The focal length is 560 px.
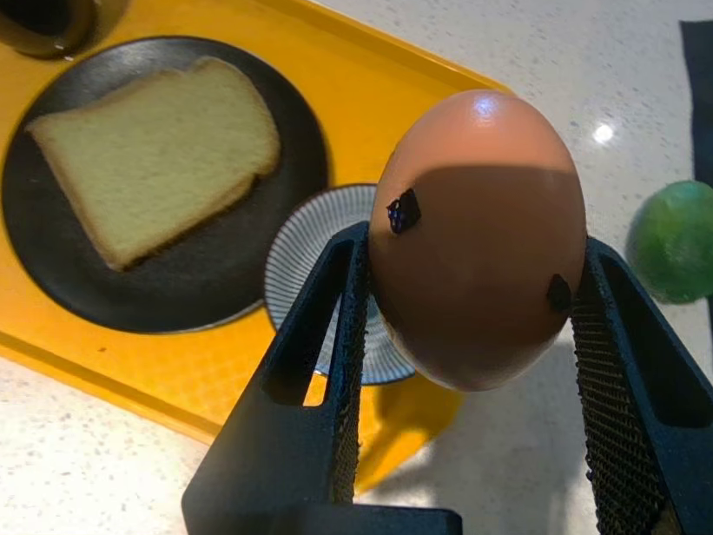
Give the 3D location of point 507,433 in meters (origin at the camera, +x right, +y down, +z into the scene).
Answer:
(0.100, 0.110, 0.356)

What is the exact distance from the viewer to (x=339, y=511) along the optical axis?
0.064 metres

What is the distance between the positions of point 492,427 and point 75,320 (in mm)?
278

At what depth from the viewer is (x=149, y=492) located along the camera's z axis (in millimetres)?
351

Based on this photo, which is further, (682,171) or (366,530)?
(682,171)

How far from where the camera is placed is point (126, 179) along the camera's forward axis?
0.366 m

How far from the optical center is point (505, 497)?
1.142 feet

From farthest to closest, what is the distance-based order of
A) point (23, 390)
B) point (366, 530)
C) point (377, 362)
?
1. point (23, 390)
2. point (377, 362)
3. point (366, 530)

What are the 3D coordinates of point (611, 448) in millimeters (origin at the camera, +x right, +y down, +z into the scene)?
(41, 29, 85)

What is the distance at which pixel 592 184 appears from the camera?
393mm

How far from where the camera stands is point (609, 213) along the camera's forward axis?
1.273 ft

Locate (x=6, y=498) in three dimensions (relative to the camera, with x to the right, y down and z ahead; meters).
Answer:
(-0.209, 0.139, 0.351)

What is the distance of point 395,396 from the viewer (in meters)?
0.348

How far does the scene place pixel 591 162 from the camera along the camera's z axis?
39.6cm

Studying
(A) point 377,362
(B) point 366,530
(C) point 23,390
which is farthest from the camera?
(C) point 23,390

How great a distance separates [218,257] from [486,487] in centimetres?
22.9

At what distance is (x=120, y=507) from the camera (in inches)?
13.75

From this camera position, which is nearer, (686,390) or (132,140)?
(686,390)

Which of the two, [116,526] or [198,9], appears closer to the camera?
[116,526]

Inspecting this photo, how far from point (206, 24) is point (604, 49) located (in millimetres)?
301

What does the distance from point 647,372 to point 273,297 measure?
24.8cm
